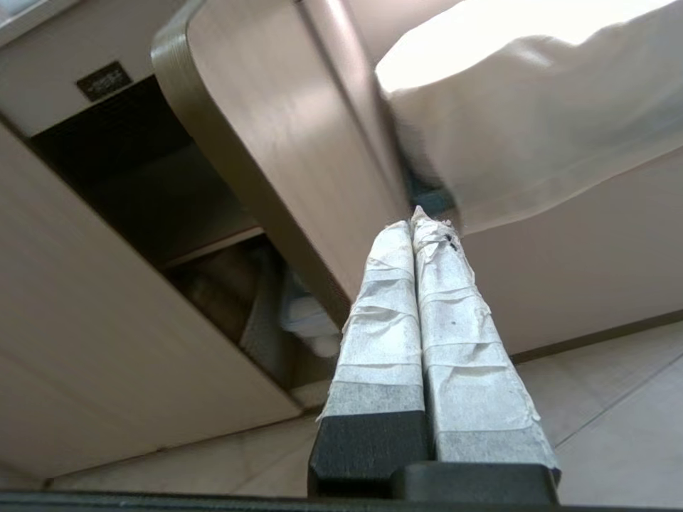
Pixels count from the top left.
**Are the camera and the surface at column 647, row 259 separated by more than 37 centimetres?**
yes

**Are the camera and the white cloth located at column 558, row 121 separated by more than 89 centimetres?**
no

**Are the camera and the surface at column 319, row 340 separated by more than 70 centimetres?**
yes

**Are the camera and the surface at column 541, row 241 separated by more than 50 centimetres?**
yes

